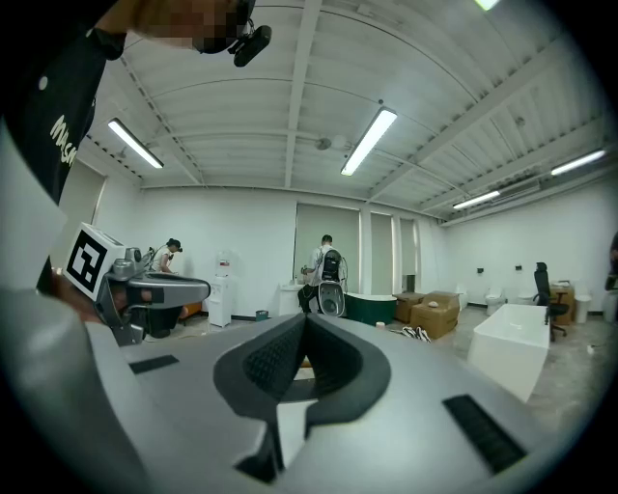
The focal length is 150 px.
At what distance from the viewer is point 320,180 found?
116.03 inches

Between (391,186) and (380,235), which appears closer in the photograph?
(391,186)

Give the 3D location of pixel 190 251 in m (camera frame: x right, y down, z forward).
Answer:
(-2.448, 0.147, 2.506)

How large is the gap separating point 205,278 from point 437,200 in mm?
5503

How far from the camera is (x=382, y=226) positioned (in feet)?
11.391

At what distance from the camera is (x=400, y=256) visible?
10.935 feet

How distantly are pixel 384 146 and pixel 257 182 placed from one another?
96.29 inches

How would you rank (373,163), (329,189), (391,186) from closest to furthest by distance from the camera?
1. (373,163)
2. (391,186)
3. (329,189)

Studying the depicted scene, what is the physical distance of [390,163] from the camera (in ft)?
7.053

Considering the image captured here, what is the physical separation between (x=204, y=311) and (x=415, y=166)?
454.9 centimetres

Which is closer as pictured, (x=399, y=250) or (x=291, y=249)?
(x=291, y=249)

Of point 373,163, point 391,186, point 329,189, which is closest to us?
point 373,163

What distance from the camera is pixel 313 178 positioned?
285.2 centimetres

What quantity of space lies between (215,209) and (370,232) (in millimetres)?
3491

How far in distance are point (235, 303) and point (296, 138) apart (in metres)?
3.003

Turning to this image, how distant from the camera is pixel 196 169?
90.06 inches

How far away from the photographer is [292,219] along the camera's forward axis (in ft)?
9.791

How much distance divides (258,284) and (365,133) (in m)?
2.867

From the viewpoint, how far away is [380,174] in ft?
8.191

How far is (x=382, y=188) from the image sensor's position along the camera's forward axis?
2.707 m

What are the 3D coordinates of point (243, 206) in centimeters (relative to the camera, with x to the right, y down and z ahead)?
(-138.3, -77.9, 284.5)

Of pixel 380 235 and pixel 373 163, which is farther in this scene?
pixel 380 235

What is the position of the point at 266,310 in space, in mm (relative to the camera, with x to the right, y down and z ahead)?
(-842, 1263, 2587)
